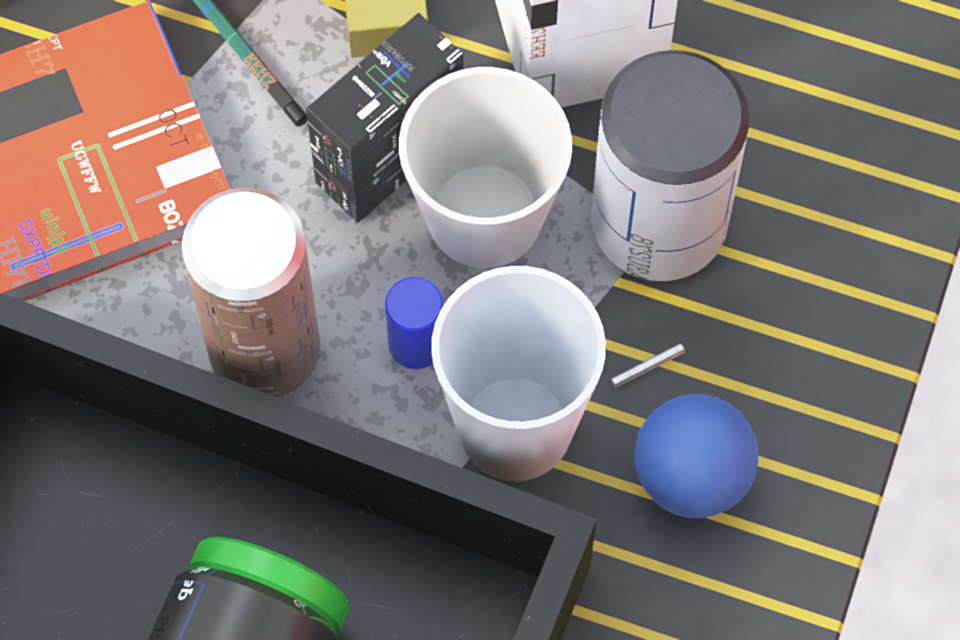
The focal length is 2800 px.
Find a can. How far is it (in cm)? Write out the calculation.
Position in the image: (253, 290)
Opposite edges: (195, 303), (311, 284)
Span in the image = √((311 − 195)² + (303 − 284)²) = 118 px
Real span ≈ 5.2 cm
Distance from the camera = focal length × real span / span in the image = 2800 × 5.2 / 118 = 123.4 cm
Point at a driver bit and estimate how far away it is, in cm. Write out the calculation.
Position in the image: (647, 365)
Opposite edges: (612, 383), (683, 347)
Span in the image = √((683 − 612)² + (383 − 347)²) = 80 px
Real span ≈ 3.9 cm
Distance from the camera = focal length × real span / span in the image = 2800 × 3.9 / 80 = 136.5 cm
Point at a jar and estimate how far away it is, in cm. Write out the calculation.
Position in the image: (249, 597)
Opposite edges: (171, 588), (338, 588)
Span in the image = 338 − 171 = 167 px
Real span ≈ 7.3 cm
Distance from the camera = focal length × real span / span in the image = 2800 × 7.3 / 167 = 122.4 cm
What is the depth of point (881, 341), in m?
1.332
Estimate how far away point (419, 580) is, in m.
1.286
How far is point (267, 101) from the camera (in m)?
1.378
